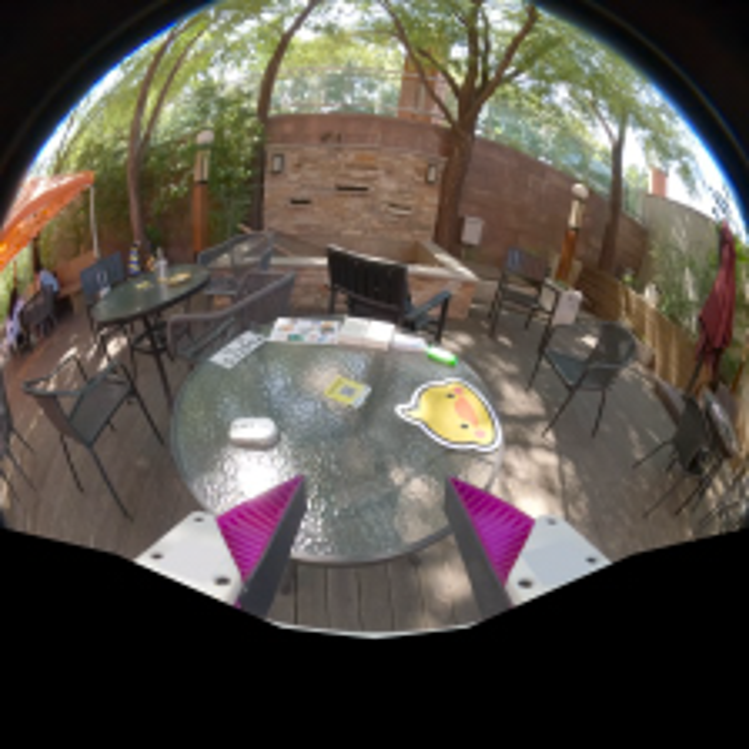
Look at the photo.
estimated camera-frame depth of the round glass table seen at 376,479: 49.8 cm.
